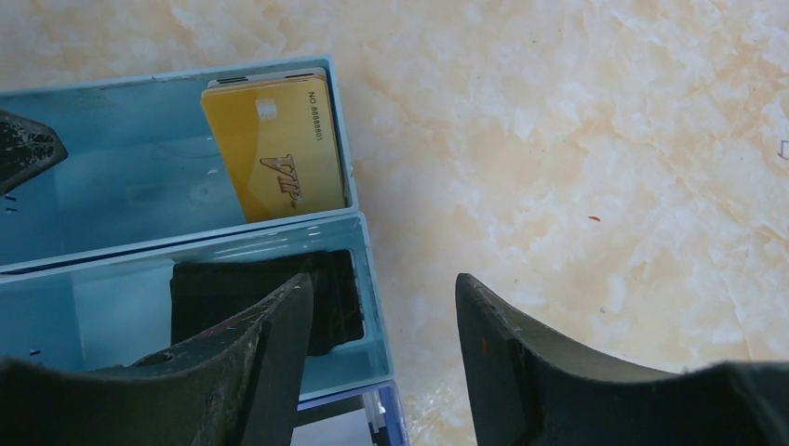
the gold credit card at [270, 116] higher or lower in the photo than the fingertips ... higher
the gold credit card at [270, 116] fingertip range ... 96 mm
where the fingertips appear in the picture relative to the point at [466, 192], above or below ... below
